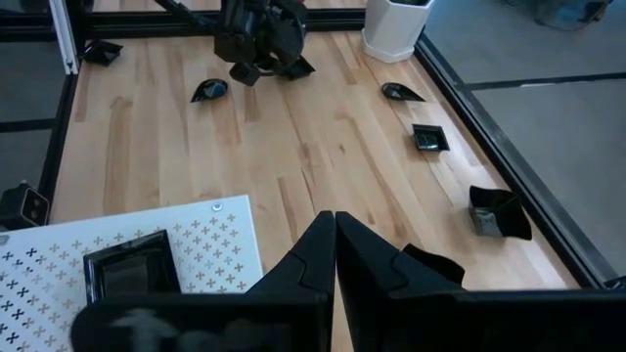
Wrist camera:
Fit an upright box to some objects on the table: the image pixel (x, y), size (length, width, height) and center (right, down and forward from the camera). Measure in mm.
- small black square dish: [495, 213]; [81, 79, 34]; [291, 65, 507] mm
- small black square dish: [430, 138]; [59, 55, 15]; [220, -68, 602] mm

